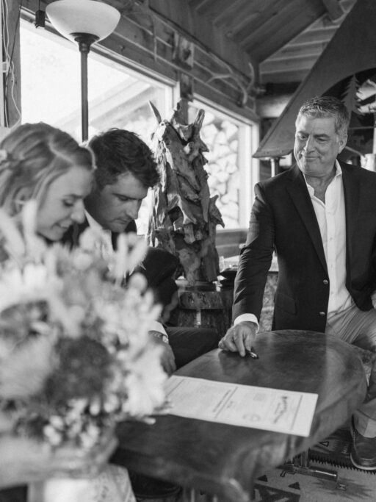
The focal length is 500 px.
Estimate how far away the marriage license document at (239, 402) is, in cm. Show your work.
Edges: (165, 392), (313, 416)
Actual size ≈ 35.3 cm
Size in the image = sqrt((313 - 165)^2 + (416 - 392)^2) = 150 px
Distance from the camera = focal length * actual size / size in the image = 500 * 35.3 / 150 = 117.7 cm
